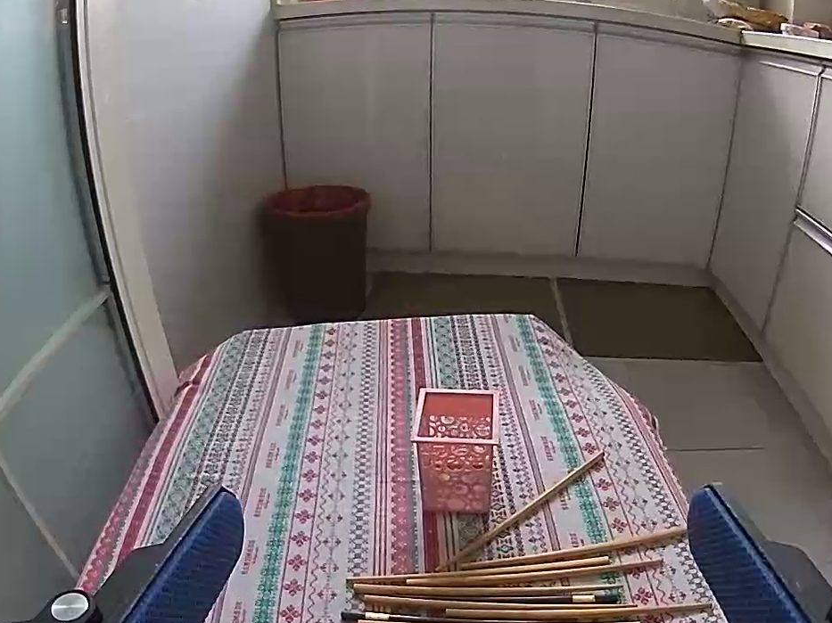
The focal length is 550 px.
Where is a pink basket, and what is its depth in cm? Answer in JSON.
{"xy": [456, 422], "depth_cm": 54.5}
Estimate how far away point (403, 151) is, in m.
1.368
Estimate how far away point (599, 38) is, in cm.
119.0
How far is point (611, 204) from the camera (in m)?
1.430
